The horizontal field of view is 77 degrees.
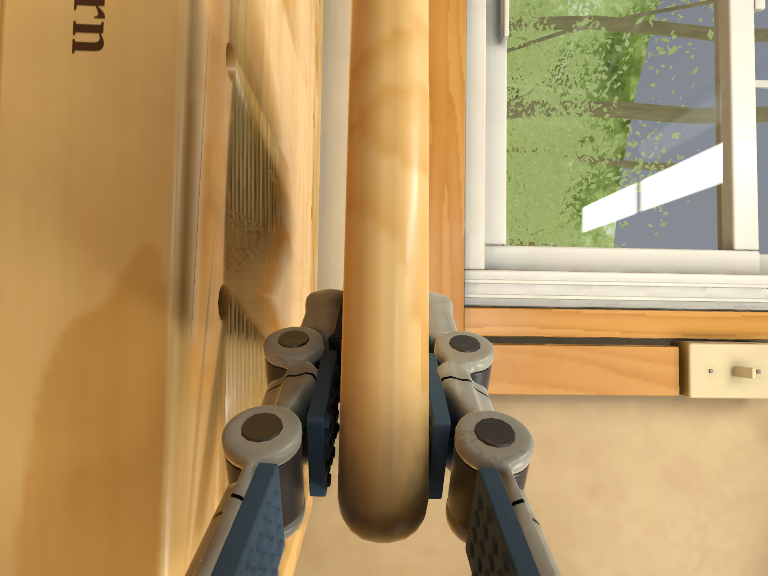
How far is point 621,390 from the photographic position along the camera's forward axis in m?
0.638

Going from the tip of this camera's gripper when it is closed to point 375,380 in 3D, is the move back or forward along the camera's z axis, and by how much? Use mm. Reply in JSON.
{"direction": "back", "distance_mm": 48}

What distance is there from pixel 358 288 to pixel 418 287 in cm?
1.2

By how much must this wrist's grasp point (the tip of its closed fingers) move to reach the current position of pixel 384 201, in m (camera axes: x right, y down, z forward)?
(0.002, -0.036, -0.042)

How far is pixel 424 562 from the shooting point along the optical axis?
64.7cm

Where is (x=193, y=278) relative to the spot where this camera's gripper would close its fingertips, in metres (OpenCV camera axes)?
(-0.065, -0.022, 0.031)

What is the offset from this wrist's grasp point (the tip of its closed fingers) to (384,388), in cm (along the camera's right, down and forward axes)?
(0.2, 0.0, -4.8)

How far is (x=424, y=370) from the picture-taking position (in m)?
0.095

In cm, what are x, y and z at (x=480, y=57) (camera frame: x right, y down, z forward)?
(13.5, -32.2, 67.6)

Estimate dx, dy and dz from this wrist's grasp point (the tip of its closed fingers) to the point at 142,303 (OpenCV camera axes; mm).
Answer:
(-77, -14, 18)

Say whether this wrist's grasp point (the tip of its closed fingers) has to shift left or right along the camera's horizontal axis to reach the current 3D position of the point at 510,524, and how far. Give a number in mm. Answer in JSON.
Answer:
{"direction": "right", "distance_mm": 21}

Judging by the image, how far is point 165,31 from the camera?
0.161 meters

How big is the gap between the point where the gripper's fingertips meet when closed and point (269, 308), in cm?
18.4

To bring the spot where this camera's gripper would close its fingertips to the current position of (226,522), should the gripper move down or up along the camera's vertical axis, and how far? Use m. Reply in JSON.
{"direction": "down", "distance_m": 0.017}

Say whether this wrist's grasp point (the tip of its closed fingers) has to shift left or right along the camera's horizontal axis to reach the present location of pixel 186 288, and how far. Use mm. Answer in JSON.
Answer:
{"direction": "left", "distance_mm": 65}

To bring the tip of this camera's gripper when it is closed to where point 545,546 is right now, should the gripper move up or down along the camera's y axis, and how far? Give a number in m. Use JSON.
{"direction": "down", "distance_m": 0.024}

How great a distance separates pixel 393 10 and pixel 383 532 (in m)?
0.105

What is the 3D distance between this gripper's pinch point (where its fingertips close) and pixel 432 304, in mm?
21

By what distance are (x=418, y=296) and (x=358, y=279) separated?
0.012 m

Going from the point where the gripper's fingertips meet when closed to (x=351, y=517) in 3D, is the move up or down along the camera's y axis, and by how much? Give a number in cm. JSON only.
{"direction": "down", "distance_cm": 2.4}
